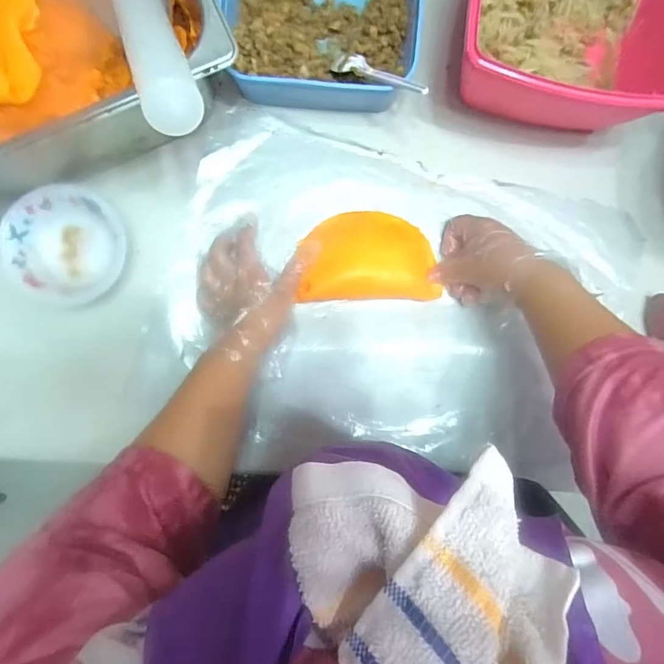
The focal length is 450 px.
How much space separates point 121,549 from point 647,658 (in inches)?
10.55

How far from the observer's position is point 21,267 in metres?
0.468

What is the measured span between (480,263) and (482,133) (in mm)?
176

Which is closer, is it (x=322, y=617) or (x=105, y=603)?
(x=322, y=617)

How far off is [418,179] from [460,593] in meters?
0.433

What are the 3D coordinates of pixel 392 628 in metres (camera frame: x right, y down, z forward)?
(0.021, 0.103, 0.155)

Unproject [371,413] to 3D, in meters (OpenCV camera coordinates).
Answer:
(0.044, 0.090, 0.492)

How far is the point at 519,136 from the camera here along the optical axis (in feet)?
1.667

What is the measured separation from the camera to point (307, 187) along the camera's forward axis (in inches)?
19.41

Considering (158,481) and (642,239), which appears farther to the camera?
(642,239)

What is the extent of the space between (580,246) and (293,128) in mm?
343

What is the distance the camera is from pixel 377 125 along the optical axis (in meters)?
0.501

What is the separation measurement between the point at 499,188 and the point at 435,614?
45.9cm

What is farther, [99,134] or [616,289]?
[616,289]

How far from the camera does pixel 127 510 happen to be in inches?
11.67

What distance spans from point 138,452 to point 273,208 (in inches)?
11.34

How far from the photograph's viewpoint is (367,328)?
1.614ft

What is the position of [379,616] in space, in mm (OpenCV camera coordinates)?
(17, 101, 159)

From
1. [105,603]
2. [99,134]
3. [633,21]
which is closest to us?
[105,603]

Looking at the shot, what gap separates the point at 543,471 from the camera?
0.468 metres

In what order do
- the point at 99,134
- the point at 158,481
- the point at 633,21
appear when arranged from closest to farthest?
the point at 158,481, the point at 99,134, the point at 633,21

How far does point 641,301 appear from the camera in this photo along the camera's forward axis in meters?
0.499

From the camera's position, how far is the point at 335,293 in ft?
1.556
